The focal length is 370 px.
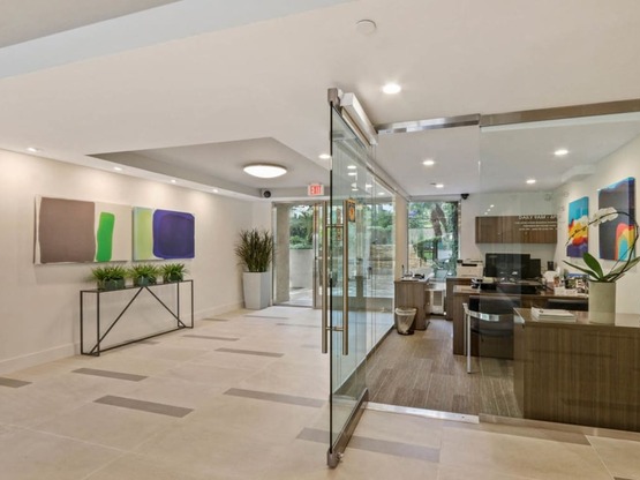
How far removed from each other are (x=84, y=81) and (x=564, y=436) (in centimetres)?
423

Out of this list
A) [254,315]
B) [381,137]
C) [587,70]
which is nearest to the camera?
[587,70]

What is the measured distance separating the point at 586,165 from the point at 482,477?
9.80ft

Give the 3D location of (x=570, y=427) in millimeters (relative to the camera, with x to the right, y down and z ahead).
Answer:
(1946, 1455, 2772)

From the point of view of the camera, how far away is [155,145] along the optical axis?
4.09 m

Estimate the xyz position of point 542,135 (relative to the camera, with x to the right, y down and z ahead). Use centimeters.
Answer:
(202, -95, 324)

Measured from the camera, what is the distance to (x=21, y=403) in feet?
11.5

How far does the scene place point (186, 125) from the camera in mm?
3375

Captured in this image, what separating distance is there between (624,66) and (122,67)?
3006mm

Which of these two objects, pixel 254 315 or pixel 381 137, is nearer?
pixel 381 137

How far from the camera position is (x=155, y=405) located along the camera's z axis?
11.2 ft

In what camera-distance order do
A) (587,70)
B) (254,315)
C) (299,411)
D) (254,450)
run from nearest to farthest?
1. (587,70)
2. (254,450)
3. (299,411)
4. (254,315)

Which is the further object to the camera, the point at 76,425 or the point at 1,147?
the point at 1,147

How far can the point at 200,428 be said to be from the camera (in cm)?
296

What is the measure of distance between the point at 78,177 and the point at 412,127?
178 inches

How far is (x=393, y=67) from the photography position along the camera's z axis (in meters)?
2.22

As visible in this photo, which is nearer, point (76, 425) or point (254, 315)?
point (76, 425)

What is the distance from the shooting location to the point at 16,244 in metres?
4.47

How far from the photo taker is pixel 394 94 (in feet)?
8.58

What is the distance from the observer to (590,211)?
347 centimetres

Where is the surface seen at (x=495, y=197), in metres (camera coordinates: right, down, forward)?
(1.93, -0.46, 3.96)

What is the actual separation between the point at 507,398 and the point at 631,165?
2377 mm

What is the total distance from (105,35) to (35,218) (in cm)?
348
